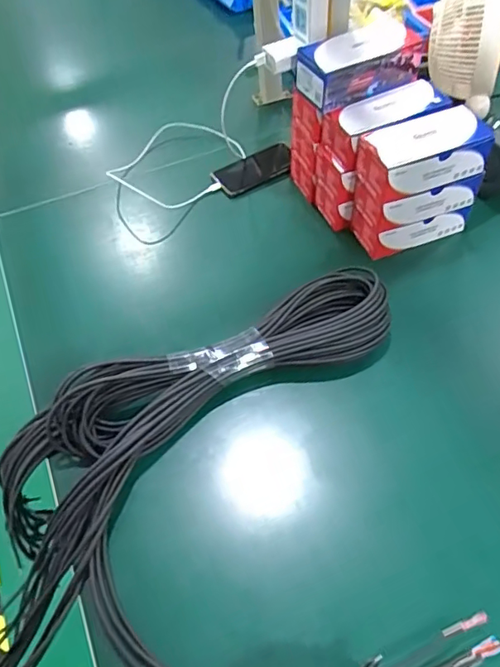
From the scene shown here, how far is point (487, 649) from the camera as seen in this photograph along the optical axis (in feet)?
1.658

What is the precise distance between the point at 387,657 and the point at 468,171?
61.6cm

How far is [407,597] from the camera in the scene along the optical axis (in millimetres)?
547

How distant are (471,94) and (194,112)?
1.979ft

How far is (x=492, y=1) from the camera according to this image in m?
0.843

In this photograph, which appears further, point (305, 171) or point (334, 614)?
point (305, 171)

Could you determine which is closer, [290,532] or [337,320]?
[290,532]

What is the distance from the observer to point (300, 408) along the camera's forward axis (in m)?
0.687

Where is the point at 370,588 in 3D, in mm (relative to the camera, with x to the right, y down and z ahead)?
(132, 280, 561)

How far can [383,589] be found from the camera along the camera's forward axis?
55.7 centimetres

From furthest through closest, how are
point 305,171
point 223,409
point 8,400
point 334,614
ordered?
point 8,400 > point 305,171 > point 223,409 > point 334,614

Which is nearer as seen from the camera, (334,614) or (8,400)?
(334,614)

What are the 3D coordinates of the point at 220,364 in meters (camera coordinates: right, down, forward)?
(-0.038, 0.040, 0.662)

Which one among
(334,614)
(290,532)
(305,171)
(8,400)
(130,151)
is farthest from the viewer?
(8,400)

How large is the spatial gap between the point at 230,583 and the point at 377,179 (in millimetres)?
542

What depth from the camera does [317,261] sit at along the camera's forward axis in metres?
0.848

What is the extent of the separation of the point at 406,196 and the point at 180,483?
1.606 feet

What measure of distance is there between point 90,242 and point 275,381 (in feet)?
1.370

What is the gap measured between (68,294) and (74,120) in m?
0.537

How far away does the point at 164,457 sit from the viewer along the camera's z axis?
64.1 cm

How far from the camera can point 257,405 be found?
68.5 centimetres

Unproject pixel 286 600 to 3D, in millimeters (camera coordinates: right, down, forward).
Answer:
(40, 294, 564)

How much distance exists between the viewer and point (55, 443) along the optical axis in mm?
642
